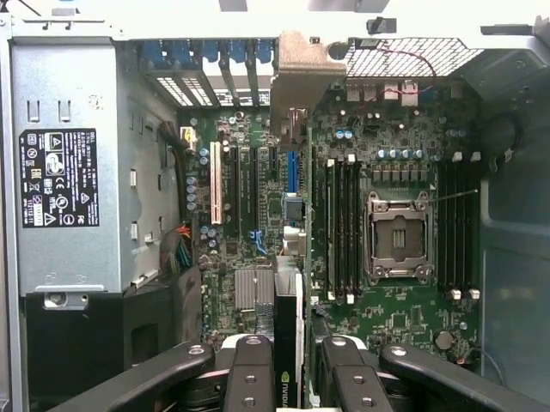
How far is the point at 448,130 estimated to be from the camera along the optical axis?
0.366 metres

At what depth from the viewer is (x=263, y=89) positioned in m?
0.312

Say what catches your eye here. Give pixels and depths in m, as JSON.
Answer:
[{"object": "motherboard", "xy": [404, 322], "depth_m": 0.373}, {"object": "CPU socket", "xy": [397, 236], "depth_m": 0.368}, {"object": "gpu", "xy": [288, 339], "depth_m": 0.118}, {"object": "power supply", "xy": [64, 172], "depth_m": 0.219}]

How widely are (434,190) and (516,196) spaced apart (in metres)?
0.076

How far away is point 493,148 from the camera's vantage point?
1.132ft

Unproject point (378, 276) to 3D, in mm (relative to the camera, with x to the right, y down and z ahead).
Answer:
(113, 73, 367)

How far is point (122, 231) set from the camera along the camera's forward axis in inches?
8.94

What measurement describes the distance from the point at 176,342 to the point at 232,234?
0.429ft

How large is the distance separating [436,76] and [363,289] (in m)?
0.231

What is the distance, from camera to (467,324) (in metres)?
0.374

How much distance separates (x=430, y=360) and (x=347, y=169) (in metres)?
0.283

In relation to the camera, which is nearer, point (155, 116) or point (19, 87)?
point (19, 87)

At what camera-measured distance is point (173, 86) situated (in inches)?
11.36

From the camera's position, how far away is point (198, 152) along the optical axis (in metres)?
0.364

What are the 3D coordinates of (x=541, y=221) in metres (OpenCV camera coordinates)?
(0.230, 0.010, 0.287)

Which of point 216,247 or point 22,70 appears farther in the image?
point 216,247

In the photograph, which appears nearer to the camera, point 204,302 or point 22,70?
point 22,70

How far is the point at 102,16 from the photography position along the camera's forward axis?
21.7 cm
